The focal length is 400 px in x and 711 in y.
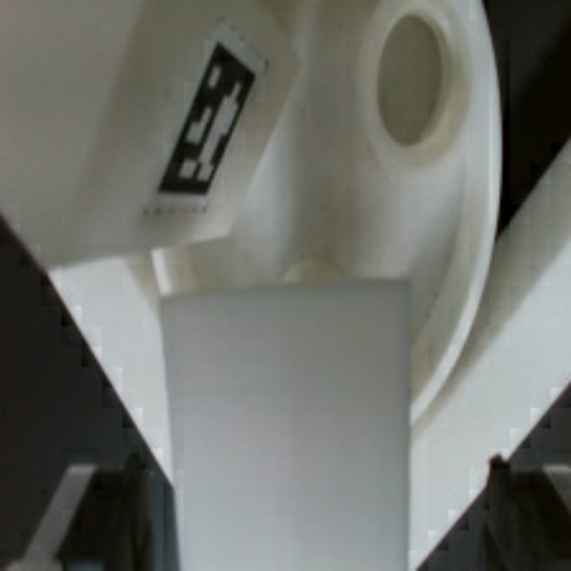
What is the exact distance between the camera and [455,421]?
0.12m

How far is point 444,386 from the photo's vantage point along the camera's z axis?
123mm

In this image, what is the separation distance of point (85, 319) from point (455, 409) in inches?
4.50

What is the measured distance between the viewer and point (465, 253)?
0.12 m

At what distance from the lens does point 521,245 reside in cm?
12.4

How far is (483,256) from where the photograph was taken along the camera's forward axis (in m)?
0.11

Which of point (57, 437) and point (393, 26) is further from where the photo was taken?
point (57, 437)

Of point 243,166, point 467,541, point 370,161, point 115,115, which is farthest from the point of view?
point 467,541

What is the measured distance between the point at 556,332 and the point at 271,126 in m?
0.09

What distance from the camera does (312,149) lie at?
134 mm

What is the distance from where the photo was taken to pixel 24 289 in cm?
15.8

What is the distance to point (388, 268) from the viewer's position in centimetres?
13.7

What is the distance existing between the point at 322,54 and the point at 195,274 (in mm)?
60

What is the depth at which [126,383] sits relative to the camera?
12.9 centimetres

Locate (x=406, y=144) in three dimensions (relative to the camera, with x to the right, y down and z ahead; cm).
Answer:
(3.8, -2.5, 13.1)

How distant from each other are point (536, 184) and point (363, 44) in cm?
6.4

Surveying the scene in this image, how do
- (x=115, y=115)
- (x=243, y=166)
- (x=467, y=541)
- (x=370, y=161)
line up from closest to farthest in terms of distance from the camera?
(x=115, y=115) → (x=243, y=166) → (x=370, y=161) → (x=467, y=541)

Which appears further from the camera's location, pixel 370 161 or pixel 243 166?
pixel 370 161

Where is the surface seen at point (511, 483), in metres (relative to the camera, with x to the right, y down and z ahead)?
(0.042, 0.021, 0.076)

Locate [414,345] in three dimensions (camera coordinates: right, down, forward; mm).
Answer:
(42, 12, 135)

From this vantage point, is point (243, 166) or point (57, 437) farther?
point (57, 437)

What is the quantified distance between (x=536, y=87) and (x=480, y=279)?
47 mm
